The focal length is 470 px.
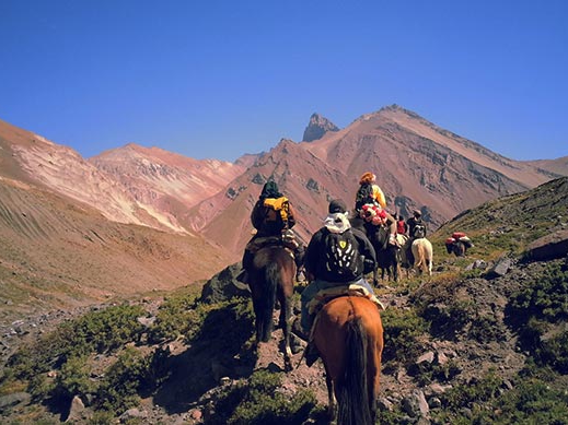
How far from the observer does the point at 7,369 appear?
11844 mm

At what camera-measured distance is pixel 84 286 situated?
47151 millimetres

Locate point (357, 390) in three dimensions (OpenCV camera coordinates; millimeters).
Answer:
(947, 2299, 6012)

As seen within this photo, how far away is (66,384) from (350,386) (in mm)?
6732

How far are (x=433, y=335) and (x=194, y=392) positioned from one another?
4.77m

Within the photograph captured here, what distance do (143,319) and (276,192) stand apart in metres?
4.92

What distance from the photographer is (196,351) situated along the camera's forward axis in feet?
33.4

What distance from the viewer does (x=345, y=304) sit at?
21.9ft

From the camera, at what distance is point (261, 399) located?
8.02 m

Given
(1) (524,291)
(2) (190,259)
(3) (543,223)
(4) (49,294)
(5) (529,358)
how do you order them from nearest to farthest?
(5) (529,358), (1) (524,291), (3) (543,223), (4) (49,294), (2) (190,259)

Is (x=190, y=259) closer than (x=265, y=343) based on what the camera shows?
No

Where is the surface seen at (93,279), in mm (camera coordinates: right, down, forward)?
(-20627, 7244, 51070)

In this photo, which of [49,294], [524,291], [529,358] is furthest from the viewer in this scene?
[49,294]

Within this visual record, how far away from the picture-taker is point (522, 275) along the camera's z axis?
9.96 metres

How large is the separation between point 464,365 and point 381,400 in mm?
1685

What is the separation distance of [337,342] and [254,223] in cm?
481

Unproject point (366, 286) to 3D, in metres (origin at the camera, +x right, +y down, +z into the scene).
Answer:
(1.29, 1.17, 7.33)

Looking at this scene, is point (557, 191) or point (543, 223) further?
point (557, 191)

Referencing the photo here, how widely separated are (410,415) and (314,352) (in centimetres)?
172

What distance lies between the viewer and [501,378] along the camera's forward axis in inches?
291

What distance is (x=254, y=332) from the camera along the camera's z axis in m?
9.99

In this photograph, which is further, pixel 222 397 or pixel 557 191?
pixel 557 191

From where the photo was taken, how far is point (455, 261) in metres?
17.9
